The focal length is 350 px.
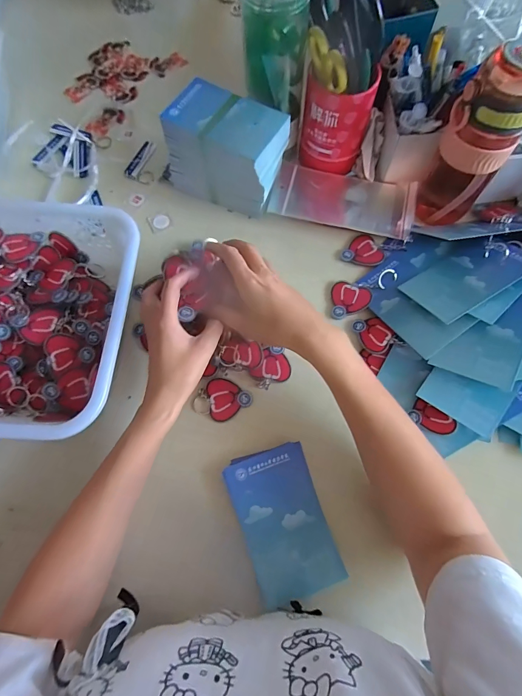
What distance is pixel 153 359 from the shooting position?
344 millimetres

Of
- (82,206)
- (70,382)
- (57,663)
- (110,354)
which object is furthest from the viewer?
(82,206)

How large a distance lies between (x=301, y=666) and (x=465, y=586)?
12.2 cm

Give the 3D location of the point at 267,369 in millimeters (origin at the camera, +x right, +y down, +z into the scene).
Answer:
(8, 26, 416)

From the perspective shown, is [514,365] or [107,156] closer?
[514,365]

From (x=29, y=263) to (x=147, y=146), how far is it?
26.3 cm

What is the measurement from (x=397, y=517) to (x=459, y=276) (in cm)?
28.4

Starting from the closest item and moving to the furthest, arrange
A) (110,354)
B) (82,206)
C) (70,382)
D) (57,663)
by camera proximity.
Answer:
(57,663), (110,354), (70,382), (82,206)

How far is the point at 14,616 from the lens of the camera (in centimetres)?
28.3

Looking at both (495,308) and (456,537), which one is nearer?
(456,537)

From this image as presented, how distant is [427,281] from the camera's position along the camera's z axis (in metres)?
0.427

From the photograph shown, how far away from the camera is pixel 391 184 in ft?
1.629

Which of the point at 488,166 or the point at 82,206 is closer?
the point at 488,166

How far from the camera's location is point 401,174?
48.9 cm

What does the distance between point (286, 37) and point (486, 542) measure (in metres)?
0.542

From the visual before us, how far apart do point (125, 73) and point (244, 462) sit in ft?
2.225

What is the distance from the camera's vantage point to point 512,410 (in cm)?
37.4

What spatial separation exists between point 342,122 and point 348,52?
0.074 metres

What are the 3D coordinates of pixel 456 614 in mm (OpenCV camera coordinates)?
(130, 177, 231)

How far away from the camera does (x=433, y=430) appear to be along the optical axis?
0.382 m

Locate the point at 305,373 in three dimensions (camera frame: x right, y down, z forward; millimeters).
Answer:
(52, 31, 412)

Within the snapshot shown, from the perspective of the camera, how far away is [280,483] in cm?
36.5

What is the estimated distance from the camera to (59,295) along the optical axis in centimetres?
41.0
